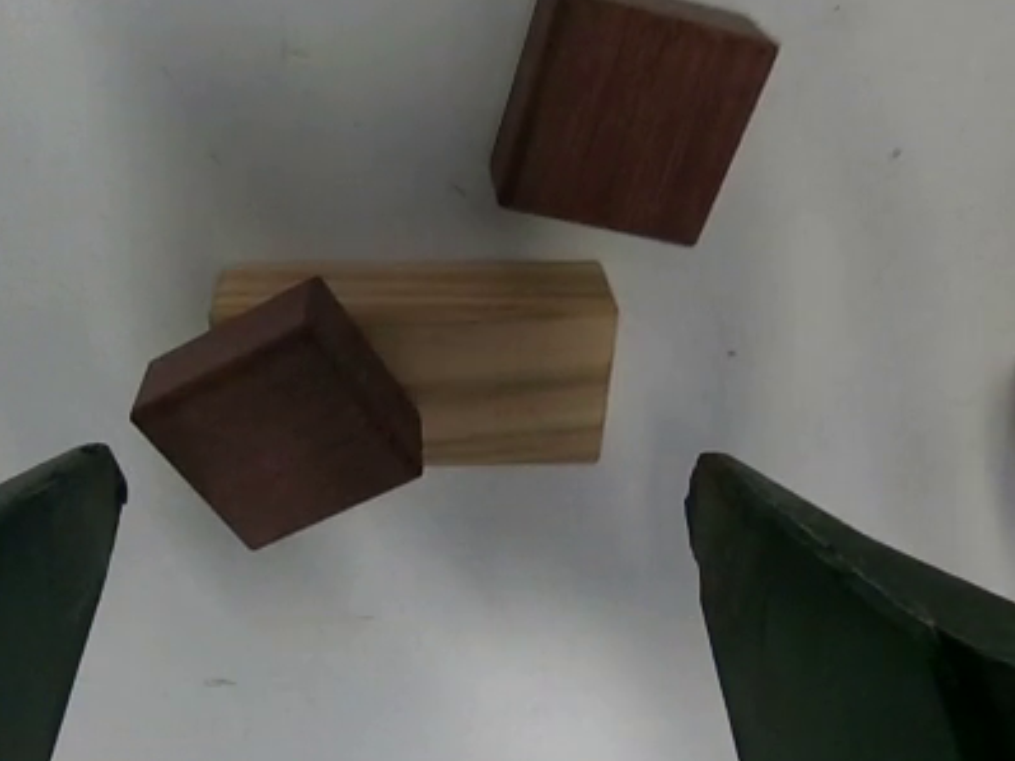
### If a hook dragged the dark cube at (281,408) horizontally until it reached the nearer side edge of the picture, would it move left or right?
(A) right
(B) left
B

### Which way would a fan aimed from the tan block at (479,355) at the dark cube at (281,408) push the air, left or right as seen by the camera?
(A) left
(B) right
A

